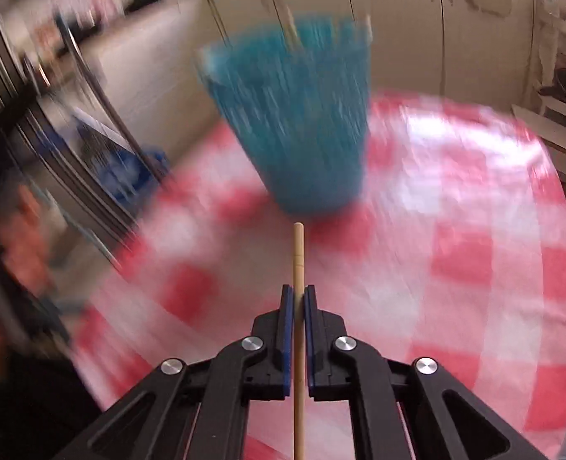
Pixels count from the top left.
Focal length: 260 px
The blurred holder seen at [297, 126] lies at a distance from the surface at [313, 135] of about 0.013m.
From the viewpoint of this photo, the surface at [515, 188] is 0.186m away.
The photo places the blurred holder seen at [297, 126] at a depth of 0.156m.
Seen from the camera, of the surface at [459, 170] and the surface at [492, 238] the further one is the surface at [459, 170].
